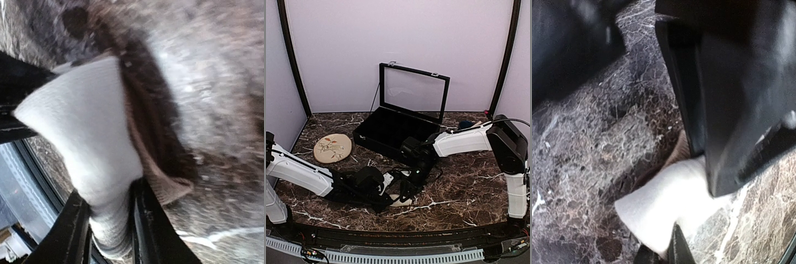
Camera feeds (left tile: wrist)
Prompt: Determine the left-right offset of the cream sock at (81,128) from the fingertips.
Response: 10 millimetres left.

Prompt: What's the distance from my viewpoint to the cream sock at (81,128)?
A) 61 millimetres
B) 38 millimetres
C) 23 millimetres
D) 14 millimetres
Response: A

